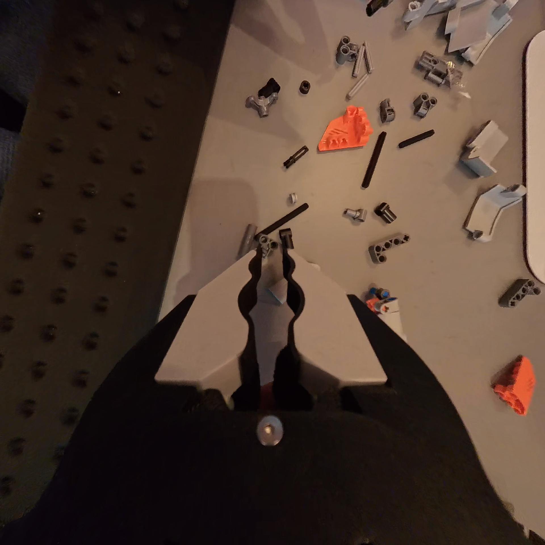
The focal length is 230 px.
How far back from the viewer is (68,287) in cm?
13.4

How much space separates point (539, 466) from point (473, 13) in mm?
379

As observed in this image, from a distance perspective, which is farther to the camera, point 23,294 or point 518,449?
point 518,449

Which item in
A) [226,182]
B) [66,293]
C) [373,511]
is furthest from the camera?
[226,182]

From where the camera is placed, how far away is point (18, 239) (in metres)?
0.13

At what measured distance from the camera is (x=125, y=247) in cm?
13.9

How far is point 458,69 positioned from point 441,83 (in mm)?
26

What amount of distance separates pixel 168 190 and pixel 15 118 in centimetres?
11.1

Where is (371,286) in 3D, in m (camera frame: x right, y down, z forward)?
(0.078, 0.011, 0.181)

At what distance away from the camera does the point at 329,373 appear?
65mm

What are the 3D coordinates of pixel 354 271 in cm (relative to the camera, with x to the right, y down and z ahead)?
(6.4, -0.1, 17.9)

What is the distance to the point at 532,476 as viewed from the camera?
19.2 cm

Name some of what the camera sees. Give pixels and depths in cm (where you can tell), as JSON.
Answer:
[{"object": "black axle", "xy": [283, 219], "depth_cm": 17.0}, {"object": "black studded mat", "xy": [88, 176], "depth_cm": 13.8}, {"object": "black connector", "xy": [286, 237], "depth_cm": 16.5}, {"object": "small grey connector", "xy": [266, 243]}]

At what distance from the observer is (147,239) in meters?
0.14

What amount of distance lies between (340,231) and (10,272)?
21.1 centimetres

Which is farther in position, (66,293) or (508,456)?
(508,456)

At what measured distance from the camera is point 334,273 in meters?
0.18

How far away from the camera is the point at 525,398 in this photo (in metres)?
0.18
